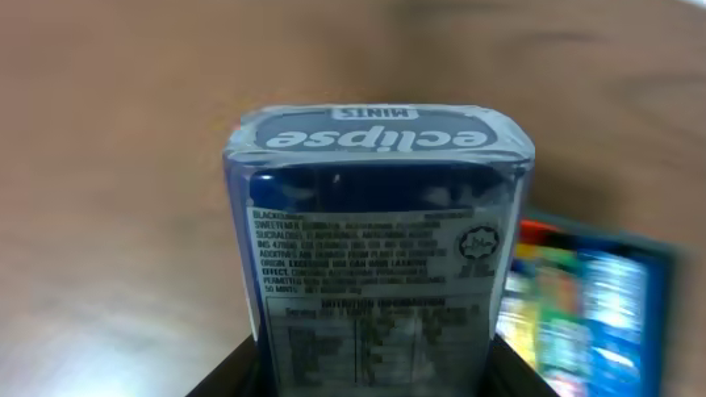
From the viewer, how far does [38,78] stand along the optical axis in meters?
0.253

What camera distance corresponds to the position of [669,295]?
0.812 ft

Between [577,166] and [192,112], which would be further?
[577,166]

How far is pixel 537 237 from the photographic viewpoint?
263 millimetres

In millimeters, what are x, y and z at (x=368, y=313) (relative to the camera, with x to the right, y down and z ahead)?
(3, 19, 71)

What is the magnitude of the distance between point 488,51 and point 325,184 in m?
0.301

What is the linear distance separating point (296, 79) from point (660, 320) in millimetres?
271

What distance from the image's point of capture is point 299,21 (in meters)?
0.290

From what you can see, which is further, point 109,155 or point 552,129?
point 552,129

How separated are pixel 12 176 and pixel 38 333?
9.0 cm

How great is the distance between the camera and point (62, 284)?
9.81 inches

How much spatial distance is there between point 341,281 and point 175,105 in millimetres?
239

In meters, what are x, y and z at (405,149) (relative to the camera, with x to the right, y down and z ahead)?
(0.008, -0.007, 0.064)

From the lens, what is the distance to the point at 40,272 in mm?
247

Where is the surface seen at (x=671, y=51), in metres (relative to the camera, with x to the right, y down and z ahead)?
(0.280, -0.129, 0.362)

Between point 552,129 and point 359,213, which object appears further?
point 552,129

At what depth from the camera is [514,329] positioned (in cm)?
24.4

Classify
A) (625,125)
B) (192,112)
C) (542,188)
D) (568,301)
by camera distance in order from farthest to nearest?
(625,125), (542,188), (192,112), (568,301)

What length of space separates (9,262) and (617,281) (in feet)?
1.151

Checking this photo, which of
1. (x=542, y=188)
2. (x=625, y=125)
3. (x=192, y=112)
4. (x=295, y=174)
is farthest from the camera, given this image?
(x=625, y=125)

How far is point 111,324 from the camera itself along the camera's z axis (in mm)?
253

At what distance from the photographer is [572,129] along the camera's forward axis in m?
0.333
